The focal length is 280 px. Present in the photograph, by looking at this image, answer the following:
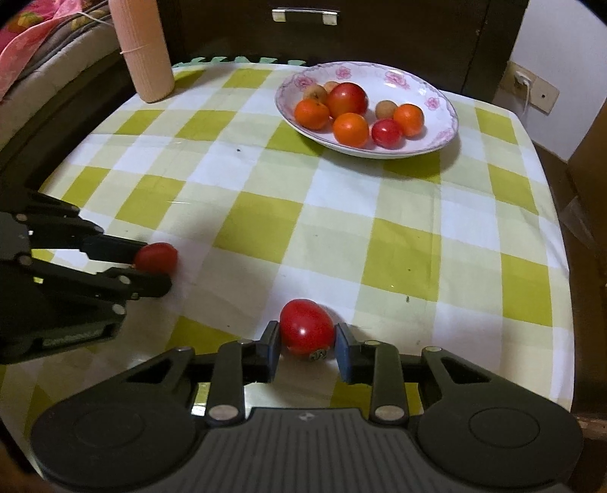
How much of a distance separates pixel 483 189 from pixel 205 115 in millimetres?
312

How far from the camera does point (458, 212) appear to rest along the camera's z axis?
21.5 centimetres

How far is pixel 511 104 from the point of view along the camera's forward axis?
538 mm

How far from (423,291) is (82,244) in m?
0.232

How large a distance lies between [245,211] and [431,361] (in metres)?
0.182

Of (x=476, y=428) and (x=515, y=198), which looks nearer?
(x=476, y=428)

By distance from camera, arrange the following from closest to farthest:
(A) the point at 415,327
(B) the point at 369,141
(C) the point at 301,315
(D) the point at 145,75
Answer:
(C) the point at 301,315
(A) the point at 415,327
(B) the point at 369,141
(D) the point at 145,75

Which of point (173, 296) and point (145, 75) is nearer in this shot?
point (173, 296)

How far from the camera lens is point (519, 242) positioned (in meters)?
0.198

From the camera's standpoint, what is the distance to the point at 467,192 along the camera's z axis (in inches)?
8.85

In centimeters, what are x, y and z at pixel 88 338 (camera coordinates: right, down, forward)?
(-9.8, 3.4, 9.7)

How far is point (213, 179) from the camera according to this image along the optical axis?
0.780 feet

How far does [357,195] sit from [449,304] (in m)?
0.112

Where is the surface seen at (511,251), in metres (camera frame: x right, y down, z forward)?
(0.175, -0.010, 0.195)

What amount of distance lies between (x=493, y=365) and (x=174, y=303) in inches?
9.02

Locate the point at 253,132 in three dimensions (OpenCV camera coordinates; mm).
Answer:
(-54, -136, 268)

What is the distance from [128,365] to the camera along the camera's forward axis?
161 mm

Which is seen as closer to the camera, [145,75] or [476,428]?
[476,428]

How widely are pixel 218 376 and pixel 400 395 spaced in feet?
0.164

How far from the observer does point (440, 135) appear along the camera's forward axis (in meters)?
0.229

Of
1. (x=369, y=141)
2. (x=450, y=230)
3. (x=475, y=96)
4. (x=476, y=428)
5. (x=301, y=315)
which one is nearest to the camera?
(x=476, y=428)

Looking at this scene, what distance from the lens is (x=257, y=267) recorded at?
0.198m

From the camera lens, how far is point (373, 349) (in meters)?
0.100
